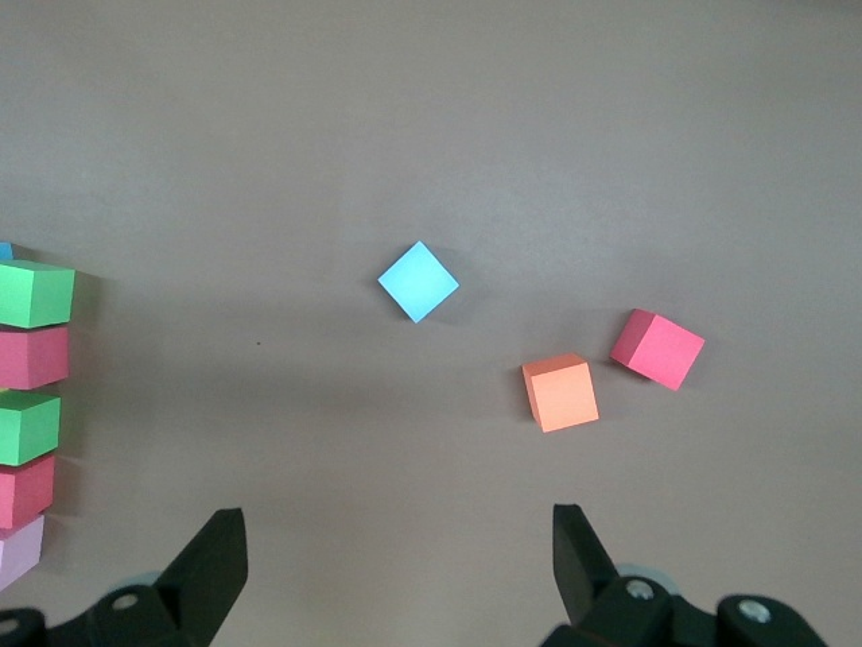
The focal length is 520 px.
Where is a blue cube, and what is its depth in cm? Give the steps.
Location: (418, 282)
Opposite edges: (399, 260), (437, 304)
Span in pixels = sqrt((437 - 399)**2 + (304 - 260)**2) = 58 px
True span ~ 5.8 cm
Depth = focal length * true span / span in pixels = 520 * 5.8 / 58 = 52.0 cm
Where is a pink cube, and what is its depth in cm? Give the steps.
Location: (653, 347)
Opposite edges: (624, 330), (690, 366)
Span in pixels = sqrt((690 - 624)**2 + (366 - 330)**2) = 75 px
True span ~ 7.7 cm
Depth = focal length * true span / span in pixels = 520 * 7.7 / 75 = 53.4 cm
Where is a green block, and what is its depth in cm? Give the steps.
Location: (34, 289)
Opposite edges: (37, 263), (37, 326)
Span in pixels = 326 - 263 = 63 px
True span ~ 6.6 cm
Depth = focal length * true span / span in pixels = 520 * 6.6 / 63 = 54.5 cm
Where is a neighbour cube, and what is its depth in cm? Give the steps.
Location: (560, 391)
Opposite edges: (530, 399), (592, 384)
Span in pixels = sqrt((592 - 530)**2 + (399 - 384)**2) = 64 px
True span ~ 6.5 cm
Depth = focal length * true span / span in pixels = 520 * 6.5 / 64 = 52.8 cm
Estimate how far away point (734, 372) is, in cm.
60.0
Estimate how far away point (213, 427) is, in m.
0.603
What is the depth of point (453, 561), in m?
0.625
